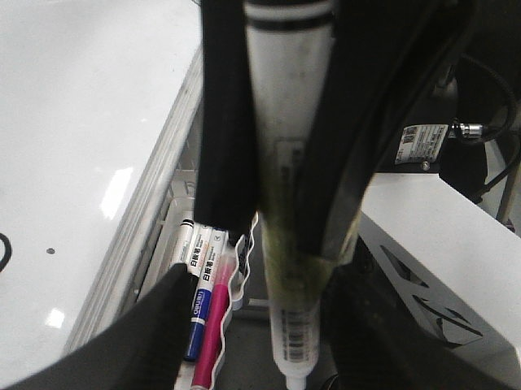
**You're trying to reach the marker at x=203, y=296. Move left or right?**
left

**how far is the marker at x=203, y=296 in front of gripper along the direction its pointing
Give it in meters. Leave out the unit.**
0.223

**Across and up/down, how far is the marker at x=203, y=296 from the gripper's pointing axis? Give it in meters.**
0.051 left; 0.167 down

